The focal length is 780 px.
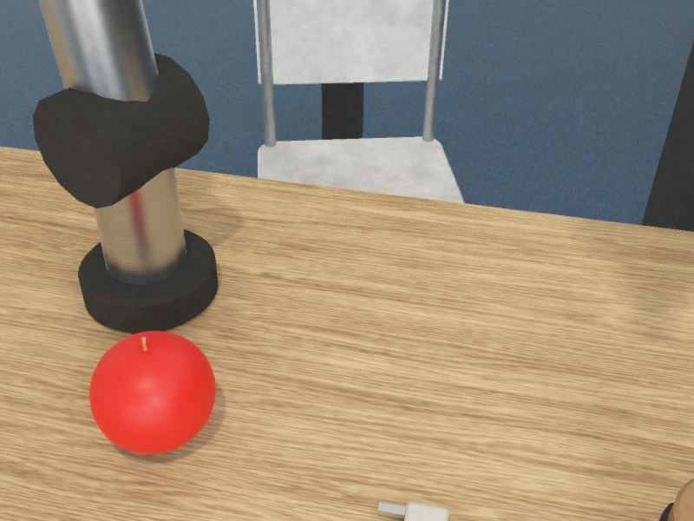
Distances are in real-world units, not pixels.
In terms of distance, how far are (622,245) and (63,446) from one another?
527 mm

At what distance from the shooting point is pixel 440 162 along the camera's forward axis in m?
1.790

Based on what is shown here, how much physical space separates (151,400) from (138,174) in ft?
0.544

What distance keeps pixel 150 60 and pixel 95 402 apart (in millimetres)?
240

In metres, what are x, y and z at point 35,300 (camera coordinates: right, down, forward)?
(-0.269, 0.035, 0.671)

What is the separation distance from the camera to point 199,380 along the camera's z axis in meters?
0.513

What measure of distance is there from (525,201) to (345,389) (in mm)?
2044

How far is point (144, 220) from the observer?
60.1cm

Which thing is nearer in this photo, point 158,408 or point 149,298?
point 158,408

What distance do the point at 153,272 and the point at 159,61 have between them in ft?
0.546

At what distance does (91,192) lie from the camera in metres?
0.569

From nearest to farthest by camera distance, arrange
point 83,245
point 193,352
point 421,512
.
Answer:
point 421,512
point 193,352
point 83,245

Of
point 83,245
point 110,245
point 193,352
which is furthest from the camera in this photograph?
point 83,245

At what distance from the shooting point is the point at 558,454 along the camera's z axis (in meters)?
0.543

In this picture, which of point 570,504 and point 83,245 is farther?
point 83,245

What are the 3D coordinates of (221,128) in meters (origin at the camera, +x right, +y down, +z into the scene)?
(-0.470, -0.496, 2.917)

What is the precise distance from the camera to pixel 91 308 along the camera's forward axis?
639mm

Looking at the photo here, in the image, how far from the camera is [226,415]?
1.865ft

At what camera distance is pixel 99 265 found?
2.148ft

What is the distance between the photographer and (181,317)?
2.096ft

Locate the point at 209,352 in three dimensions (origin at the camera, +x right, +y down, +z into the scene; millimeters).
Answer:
(-110, 73, 622)

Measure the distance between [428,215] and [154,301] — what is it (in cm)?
29.8
